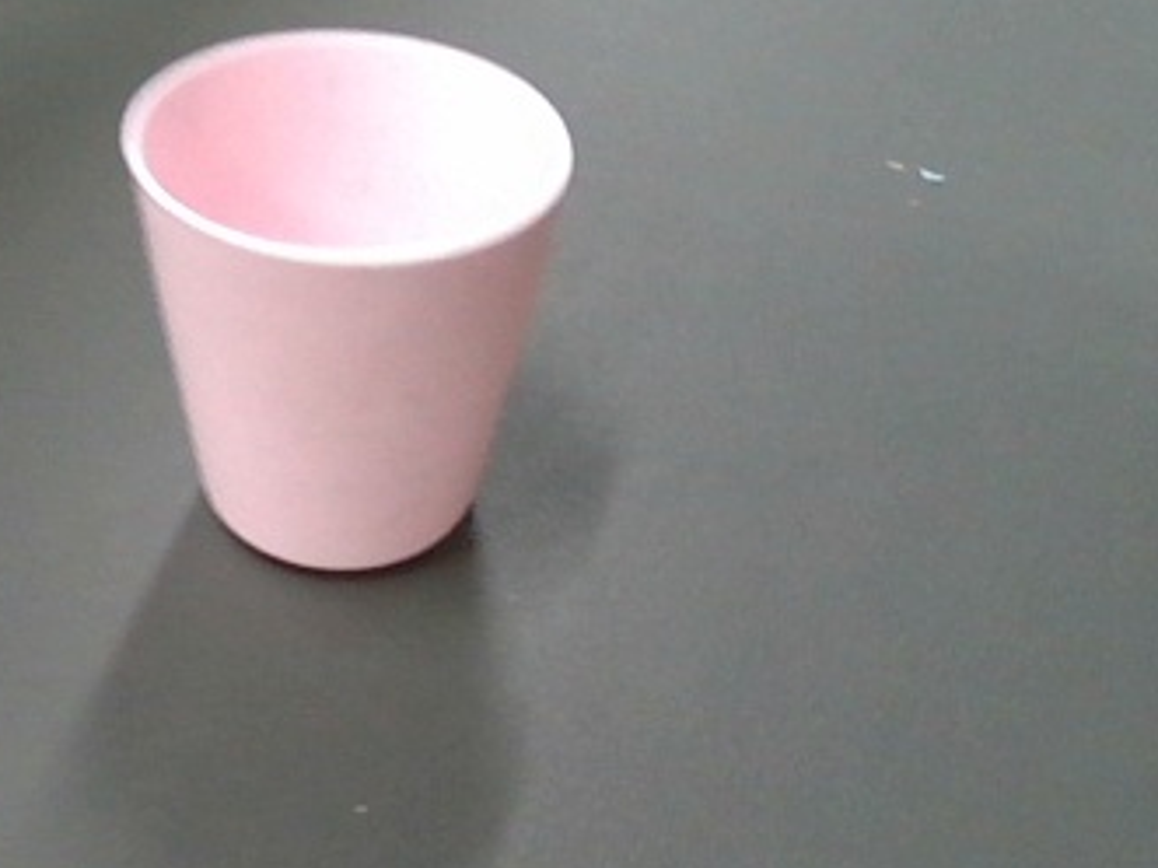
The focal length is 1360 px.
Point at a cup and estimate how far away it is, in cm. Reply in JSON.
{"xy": [344, 288], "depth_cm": 20.8}
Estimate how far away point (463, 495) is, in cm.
26.8
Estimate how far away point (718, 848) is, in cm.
22.7
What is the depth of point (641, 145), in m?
0.399
